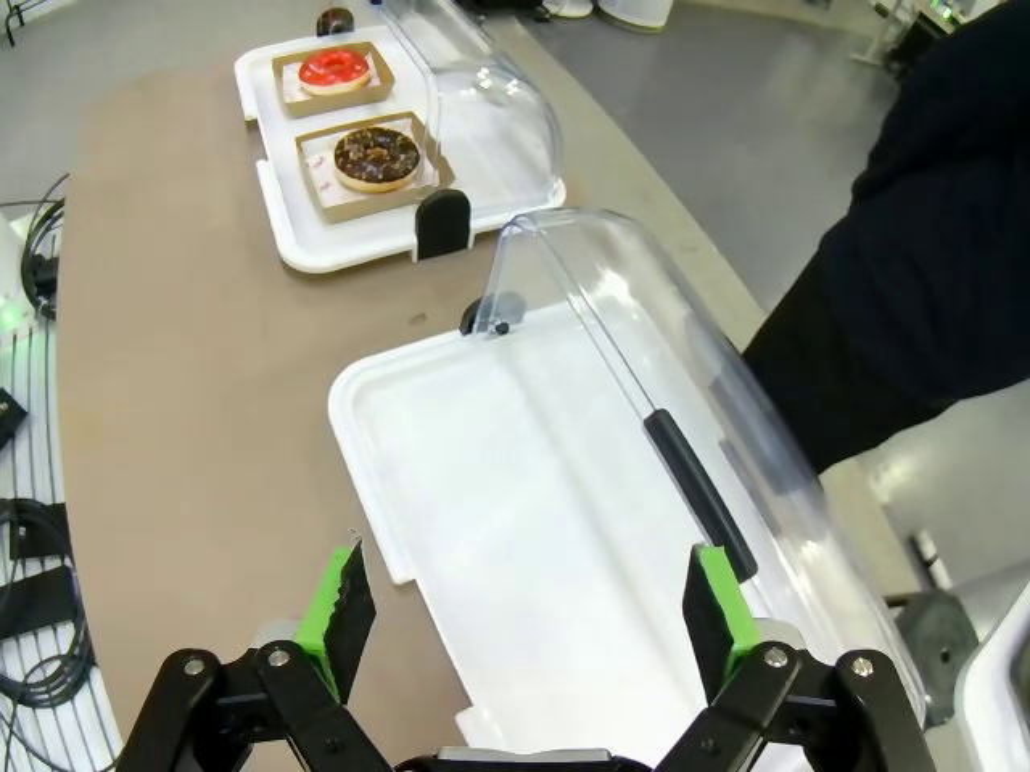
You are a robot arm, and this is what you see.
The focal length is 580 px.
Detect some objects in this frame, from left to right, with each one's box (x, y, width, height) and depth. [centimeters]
white tray with lid: [235, 0, 330, 273]; 65.3 cm
brown cardboard tray: [272, 42, 122, 75]; 60.9 cm
brown cardboard tray: [295, 111, 159, 113]; 53.3 cm
red frosted donut: [299, 50, 71, 45]; 63.4 cm
white tray with lid: [328, 211, 594, 553]; 46.6 cm
chocolate donut: [333, 127, 87, 66]; 57.3 cm

